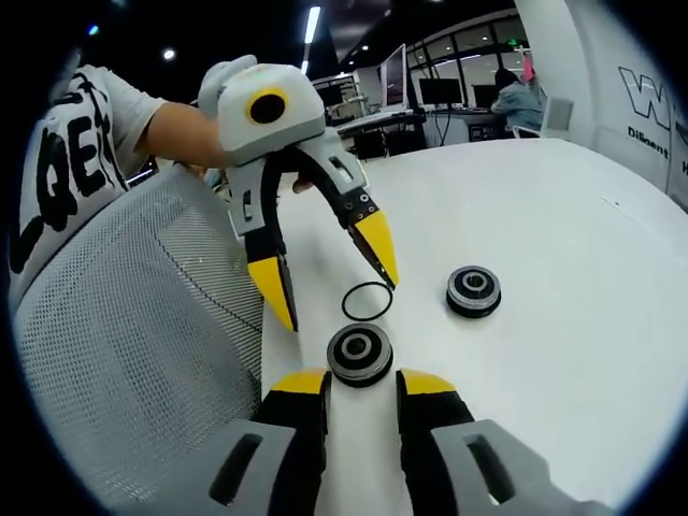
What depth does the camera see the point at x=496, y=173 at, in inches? About 13.6 inches
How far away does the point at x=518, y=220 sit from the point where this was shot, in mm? About 221 millimeters
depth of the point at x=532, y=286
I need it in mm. About 149 millimeters
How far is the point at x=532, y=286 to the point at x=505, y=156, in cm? About 45.2 centimeters
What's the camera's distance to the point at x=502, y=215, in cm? About 23.8 centimeters
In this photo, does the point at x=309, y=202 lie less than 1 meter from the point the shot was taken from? Yep
